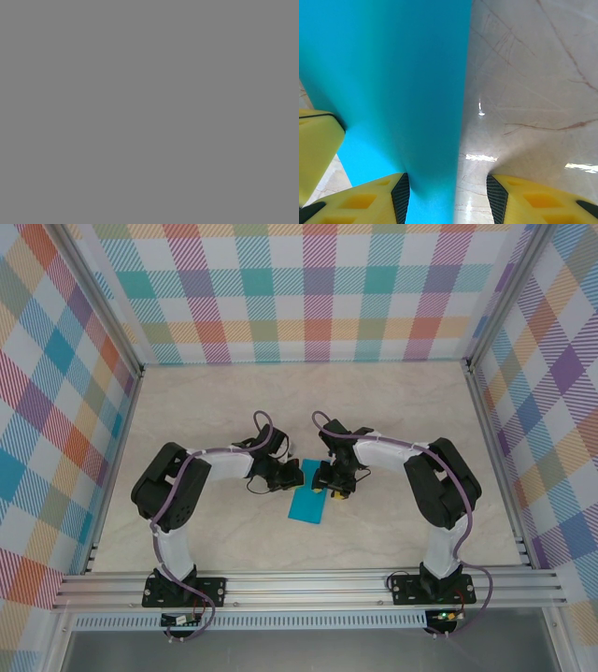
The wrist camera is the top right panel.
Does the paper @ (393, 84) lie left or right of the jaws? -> The paper @ (393, 84)? left.
